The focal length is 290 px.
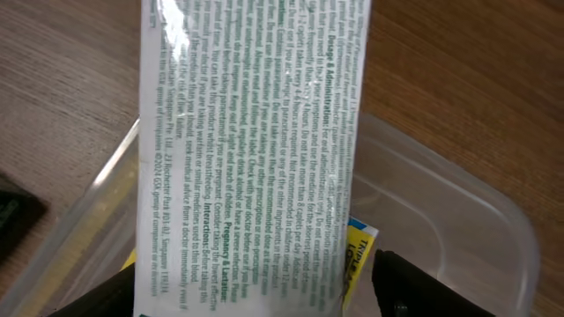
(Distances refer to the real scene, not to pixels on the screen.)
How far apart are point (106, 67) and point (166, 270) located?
0.173 m

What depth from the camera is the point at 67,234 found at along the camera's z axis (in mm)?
163

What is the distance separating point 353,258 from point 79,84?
193 millimetres

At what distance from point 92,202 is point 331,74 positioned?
16.6 centimetres

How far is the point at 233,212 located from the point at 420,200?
17.3 cm

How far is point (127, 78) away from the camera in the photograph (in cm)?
18.7

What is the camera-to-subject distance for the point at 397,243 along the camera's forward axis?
19.0cm

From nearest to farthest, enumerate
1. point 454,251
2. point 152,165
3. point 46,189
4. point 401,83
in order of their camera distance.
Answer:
1. point 152,165
2. point 46,189
3. point 454,251
4. point 401,83

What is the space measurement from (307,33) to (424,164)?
0.570ft

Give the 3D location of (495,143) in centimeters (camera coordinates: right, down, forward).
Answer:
(16.7, -1.0, 21.8)

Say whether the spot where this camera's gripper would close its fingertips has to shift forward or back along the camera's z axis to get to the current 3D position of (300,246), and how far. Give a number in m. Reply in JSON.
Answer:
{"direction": "back", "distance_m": 0.027}

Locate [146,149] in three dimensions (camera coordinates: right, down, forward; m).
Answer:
(-0.029, -0.002, 0.063)

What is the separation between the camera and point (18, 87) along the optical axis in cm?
17.6

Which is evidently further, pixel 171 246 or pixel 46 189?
pixel 46 189

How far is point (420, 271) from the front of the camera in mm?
75

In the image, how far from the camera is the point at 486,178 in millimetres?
211

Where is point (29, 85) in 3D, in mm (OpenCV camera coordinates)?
(-157, -45, 177)

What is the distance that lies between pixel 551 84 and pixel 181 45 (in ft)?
1.009

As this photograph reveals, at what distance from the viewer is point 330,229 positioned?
0.224 feet

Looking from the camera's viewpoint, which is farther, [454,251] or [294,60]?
[454,251]

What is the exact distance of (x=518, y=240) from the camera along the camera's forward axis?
20.3cm

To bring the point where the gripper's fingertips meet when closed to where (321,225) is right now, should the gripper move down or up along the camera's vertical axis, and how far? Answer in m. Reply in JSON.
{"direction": "up", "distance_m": 0.019}

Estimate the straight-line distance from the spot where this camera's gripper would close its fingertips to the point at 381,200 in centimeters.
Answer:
12.2

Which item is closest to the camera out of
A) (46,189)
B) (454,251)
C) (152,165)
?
(152,165)

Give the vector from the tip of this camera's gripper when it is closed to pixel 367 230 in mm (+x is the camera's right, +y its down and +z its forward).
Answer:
(35, -6, 19)

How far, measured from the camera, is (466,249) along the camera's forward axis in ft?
0.644
